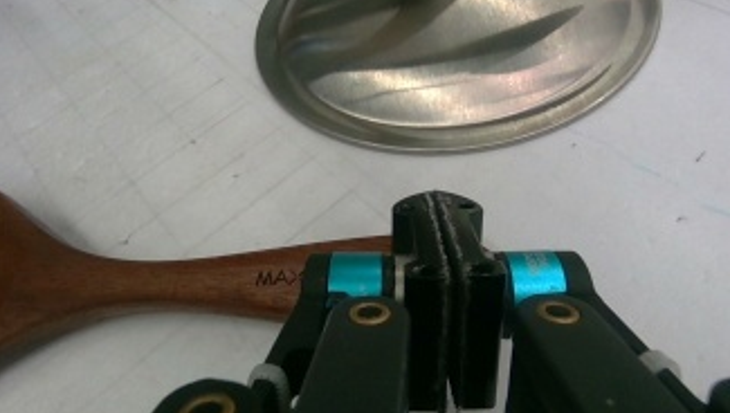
quick check: pixel x=423, y=48 or pixel x=349, y=216 closer to cam? pixel x=349, y=216
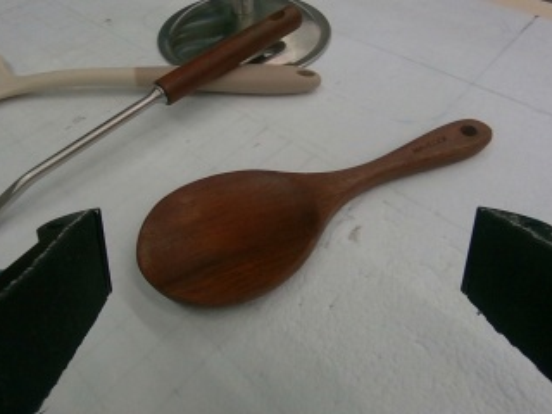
quick check: pixel x=437, y=62 or pixel x=444, y=163 closer to cam? pixel x=444, y=163
